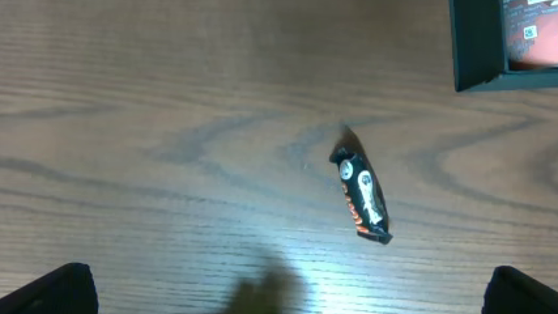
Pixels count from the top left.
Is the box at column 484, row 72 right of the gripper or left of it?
right
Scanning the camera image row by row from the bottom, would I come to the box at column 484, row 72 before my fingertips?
no
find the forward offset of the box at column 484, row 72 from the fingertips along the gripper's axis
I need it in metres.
0.218 metres
